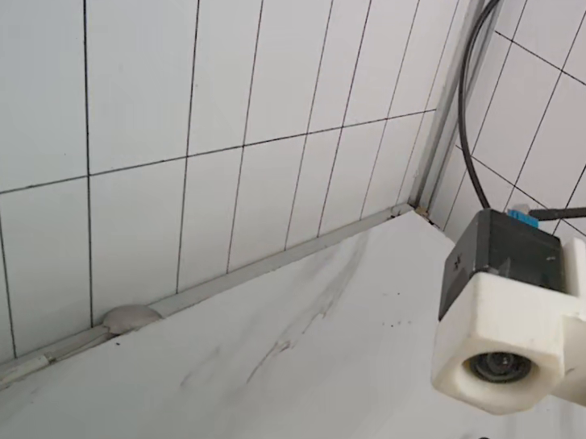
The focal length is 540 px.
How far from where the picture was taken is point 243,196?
1.977 feet

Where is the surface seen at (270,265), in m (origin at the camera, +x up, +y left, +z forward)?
(-0.049, 0.018, 0.643)

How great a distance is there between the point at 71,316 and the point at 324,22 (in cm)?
33.3

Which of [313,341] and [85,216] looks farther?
[313,341]

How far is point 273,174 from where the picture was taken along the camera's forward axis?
0.614m

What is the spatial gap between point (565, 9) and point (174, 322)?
0.536 metres

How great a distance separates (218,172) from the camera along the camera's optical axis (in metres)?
0.567

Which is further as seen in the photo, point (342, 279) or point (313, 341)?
point (342, 279)

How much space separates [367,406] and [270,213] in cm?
23.4

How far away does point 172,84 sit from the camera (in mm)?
488

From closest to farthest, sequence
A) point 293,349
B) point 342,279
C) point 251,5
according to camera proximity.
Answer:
1. point 251,5
2. point 293,349
3. point 342,279

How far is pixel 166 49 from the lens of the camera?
18.51 inches

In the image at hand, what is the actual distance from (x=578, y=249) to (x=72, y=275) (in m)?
0.454

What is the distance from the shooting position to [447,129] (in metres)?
0.769

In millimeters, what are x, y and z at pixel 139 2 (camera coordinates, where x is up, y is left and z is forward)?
(143, 99, 438)

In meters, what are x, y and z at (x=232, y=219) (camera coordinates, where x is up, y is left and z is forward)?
(-0.001, 0.054, 0.608)

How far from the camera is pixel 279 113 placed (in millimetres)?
576

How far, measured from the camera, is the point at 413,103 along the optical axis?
2.329 feet

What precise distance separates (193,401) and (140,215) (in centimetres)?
15.7

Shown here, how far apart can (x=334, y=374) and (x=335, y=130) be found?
260mm

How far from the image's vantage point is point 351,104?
2.084 ft

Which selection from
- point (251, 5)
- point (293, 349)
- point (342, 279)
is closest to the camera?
point (251, 5)
